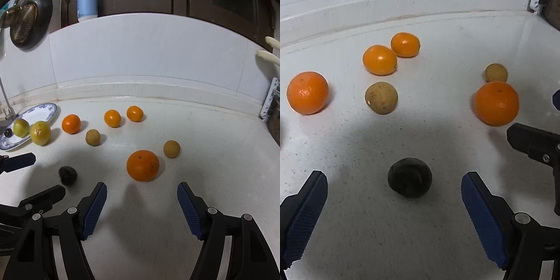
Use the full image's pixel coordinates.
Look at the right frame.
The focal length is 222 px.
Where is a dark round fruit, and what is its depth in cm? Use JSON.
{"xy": [409, 177], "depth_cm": 13.0}
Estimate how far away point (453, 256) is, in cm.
11.3
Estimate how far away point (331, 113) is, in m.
0.198
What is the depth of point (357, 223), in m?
0.129
